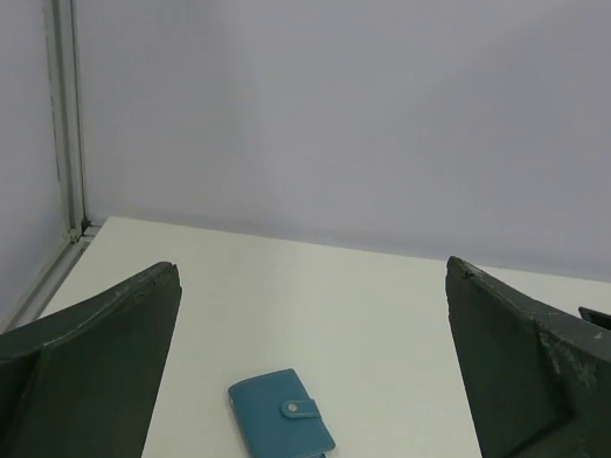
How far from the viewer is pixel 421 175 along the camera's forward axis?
2.462ft

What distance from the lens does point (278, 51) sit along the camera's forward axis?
638 millimetres

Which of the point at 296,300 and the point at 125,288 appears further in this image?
the point at 296,300

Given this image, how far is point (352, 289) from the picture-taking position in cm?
69.9

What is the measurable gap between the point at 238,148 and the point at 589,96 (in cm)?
54.9

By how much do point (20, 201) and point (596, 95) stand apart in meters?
0.847

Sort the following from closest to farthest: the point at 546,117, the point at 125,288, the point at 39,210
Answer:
the point at 125,288 → the point at 39,210 → the point at 546,117

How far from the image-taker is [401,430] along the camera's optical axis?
49.9 cm

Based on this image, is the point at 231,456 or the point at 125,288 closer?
the point at 125,288

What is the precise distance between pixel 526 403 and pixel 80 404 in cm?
8.8

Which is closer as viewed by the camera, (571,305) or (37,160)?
(37,160)

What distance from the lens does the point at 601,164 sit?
2.470ft

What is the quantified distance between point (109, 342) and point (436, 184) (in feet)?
2.352

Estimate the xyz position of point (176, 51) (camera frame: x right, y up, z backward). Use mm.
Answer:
(-182, 250, -634)

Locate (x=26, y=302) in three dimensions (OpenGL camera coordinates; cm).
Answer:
(-36.8, -9.6, -60.1)

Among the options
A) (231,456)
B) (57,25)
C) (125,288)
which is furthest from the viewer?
(57,25)

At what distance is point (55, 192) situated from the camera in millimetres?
691

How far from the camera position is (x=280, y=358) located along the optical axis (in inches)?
21.99

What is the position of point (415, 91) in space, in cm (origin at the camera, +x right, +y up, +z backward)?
(16.5, 20.6, -67.5)

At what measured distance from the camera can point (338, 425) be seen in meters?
0.491

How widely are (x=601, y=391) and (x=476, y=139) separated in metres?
0.710

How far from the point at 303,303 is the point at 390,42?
0.390 metres

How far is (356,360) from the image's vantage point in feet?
1.890
